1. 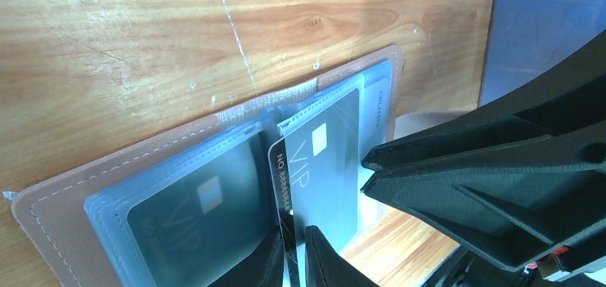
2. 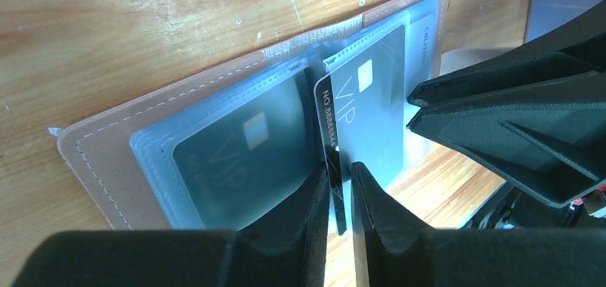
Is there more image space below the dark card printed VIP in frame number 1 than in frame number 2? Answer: No
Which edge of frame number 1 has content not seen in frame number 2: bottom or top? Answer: Top
